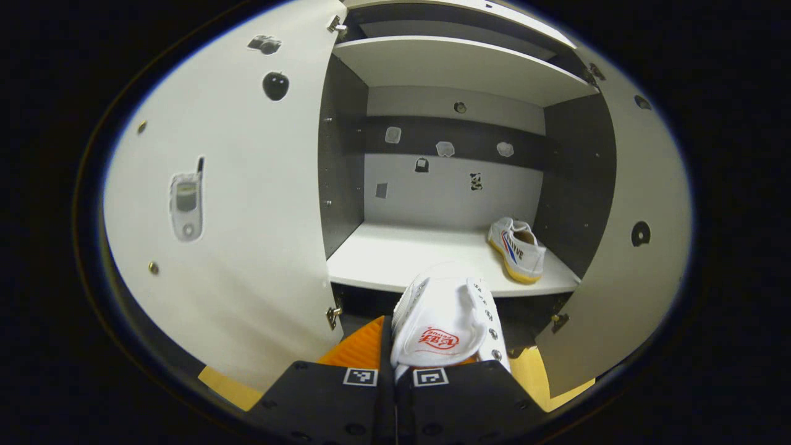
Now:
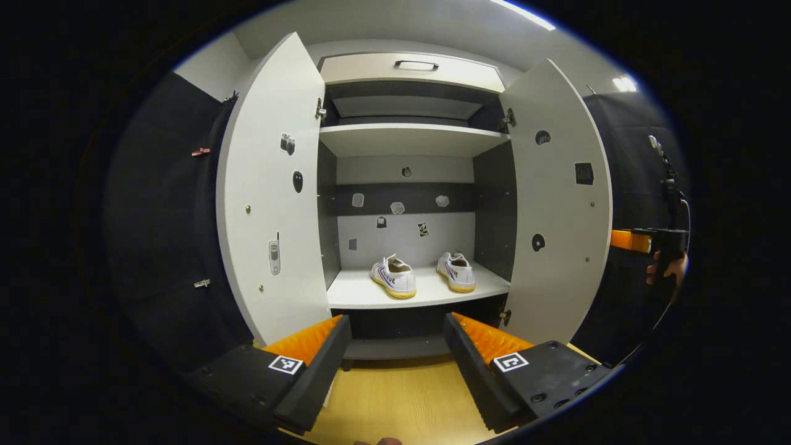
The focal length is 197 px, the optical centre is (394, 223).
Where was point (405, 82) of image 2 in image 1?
[458, 9]
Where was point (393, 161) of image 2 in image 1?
[444, 93]
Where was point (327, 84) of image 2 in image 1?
[351, 8]
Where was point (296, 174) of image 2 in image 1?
[274, 76]
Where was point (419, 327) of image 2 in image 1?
hidden
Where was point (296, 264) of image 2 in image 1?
[259, 219]
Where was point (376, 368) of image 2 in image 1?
hidden
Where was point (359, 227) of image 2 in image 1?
[391, 169]
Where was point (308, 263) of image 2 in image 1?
[291, 216]
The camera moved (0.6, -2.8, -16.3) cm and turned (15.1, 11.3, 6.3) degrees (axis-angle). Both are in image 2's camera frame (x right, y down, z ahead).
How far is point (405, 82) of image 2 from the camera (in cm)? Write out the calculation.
In image 1: (458, 9)
Lens distortion: too large to triangulate
Depth: about 39.3 cm
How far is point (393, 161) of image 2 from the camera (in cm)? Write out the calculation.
In image 1: (444, 93)
Lens distortion: too large to triangulate
Depth: about 64.2 cm
